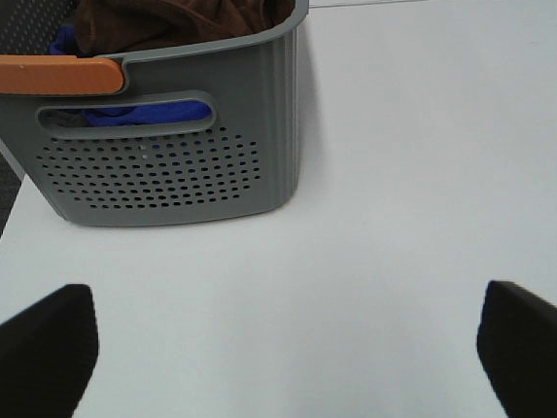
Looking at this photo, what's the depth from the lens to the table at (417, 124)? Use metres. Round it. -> 0.51 m
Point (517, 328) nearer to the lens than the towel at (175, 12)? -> yes
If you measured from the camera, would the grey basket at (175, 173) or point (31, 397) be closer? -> point (31, 397)
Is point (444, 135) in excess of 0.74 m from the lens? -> no
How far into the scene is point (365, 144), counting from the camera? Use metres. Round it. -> 0.50 m
